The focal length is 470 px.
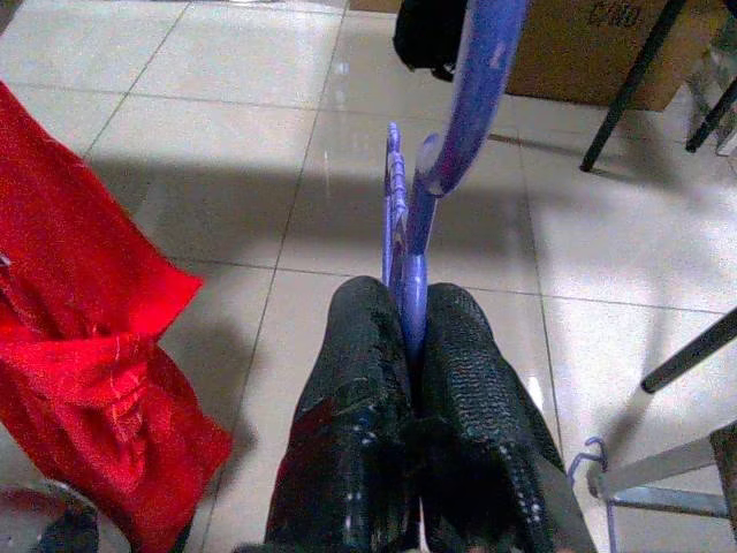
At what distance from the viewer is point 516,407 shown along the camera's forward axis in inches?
2.43

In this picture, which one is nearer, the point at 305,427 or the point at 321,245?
the point at 305,427

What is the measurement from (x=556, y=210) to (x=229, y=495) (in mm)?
848

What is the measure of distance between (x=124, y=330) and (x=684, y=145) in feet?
4.384

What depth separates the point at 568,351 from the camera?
0.830 metres

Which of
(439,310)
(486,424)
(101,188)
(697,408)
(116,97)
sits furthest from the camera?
(116,97)

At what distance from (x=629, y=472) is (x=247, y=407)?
570 millimetres

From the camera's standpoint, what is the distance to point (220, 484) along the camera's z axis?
69.7 cm

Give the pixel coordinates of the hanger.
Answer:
(475, 82)

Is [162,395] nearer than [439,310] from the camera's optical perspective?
No

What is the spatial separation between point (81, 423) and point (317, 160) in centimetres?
84.5

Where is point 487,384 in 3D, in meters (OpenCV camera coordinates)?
(0.017, 0.015, 0.064)

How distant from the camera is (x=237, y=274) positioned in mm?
907

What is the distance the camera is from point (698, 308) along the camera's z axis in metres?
0.882

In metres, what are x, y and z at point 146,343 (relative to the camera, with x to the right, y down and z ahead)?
(-0.168, 0.054, 0.359)

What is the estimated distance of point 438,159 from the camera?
60 millimetres

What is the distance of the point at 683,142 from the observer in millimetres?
1173

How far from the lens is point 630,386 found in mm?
795

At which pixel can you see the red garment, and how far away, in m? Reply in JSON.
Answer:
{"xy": [82, 379], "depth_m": 0.317}
